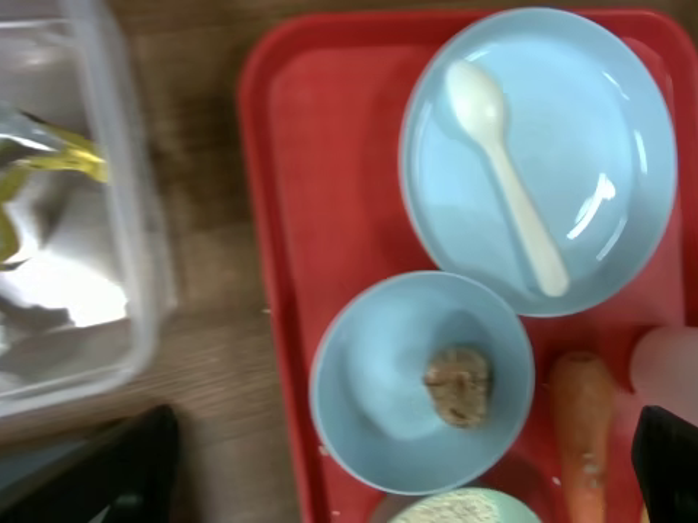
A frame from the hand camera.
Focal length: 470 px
Measured from the camera, the light blue plate at pixel (589, 122) is 303 mm away.
Relative to where the jaws point in the wrist view, the spoon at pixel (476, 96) is 38 mm up.
Depth aside, aligning with the light blue plate at pixel (589, 122) needs a move of 116 mm to the right and 20 mm up.
In the left-right direction, the spoon is displaced from the claw by 39 mm to the right.
The straight-line distance between the gripper tips and the light blue bowl at pixel (425, 311) is 191 mm.
The forward distance from the fingertips along the approach axis to the spoon is 222 mm.
